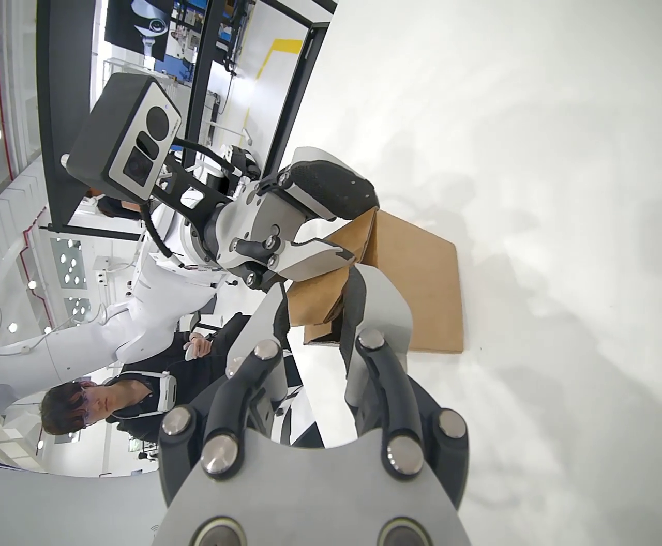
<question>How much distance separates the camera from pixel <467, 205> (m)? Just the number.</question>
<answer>0.179</answer>
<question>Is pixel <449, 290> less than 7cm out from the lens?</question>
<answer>Nope</answer>
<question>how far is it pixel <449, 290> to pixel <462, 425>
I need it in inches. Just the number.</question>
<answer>4.9</answer>
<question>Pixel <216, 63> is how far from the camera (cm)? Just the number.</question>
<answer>279.2</answer>
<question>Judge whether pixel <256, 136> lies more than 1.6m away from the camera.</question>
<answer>Yep</answer>
